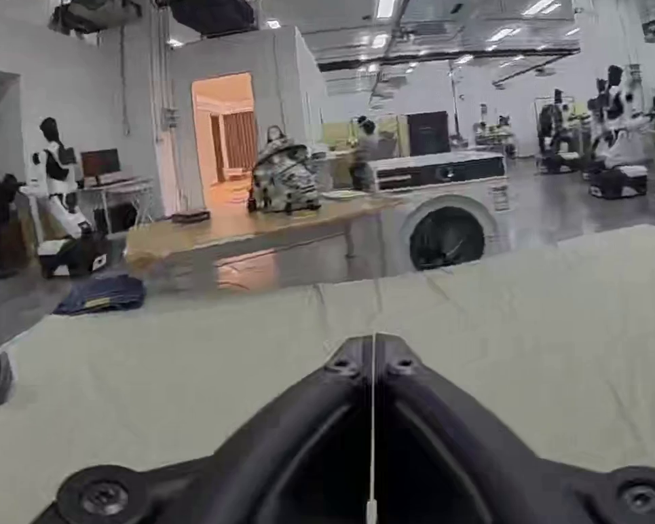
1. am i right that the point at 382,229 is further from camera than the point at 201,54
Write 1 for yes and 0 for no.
0
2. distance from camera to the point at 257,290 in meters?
1.15
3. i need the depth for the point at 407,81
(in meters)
7.40
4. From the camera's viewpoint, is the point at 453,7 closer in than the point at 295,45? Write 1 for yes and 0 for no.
0
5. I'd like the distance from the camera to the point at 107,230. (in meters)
4.91
